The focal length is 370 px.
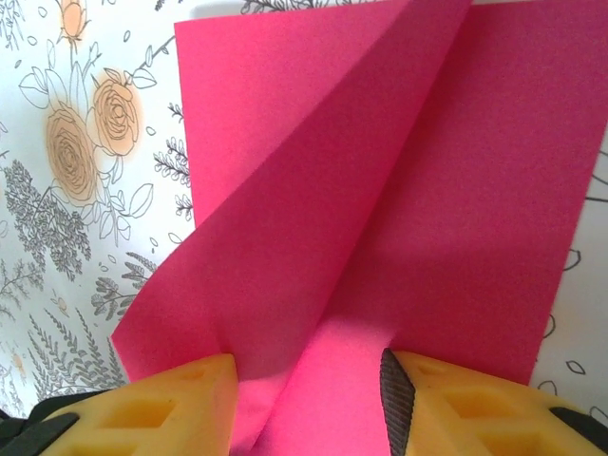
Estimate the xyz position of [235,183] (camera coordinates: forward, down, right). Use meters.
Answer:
(0.102, -0.012, -0.020)

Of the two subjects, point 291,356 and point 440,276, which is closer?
point 440,276

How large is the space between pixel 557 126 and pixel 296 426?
0.108m

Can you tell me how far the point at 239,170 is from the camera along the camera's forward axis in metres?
0.099

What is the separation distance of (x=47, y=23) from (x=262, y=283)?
0.444 ft

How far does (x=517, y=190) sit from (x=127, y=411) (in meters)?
0.082

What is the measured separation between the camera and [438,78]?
0.228 ft

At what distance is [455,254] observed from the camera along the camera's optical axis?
0.251 feet

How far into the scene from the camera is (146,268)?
5.71 inches

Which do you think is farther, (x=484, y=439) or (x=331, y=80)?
(x=331, y=80)

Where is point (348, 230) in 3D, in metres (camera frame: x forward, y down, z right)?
(0.087, 0.001, 0.010)

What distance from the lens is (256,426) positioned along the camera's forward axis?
116 millimetres

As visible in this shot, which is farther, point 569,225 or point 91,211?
point 91,211

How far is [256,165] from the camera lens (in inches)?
3.76

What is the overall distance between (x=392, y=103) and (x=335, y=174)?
0.019m

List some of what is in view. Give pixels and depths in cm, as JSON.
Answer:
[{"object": "flowered counter", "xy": [57, 286], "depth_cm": 19.8}]

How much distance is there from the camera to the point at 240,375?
0.330 ft

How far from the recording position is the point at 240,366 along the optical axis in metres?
0.100
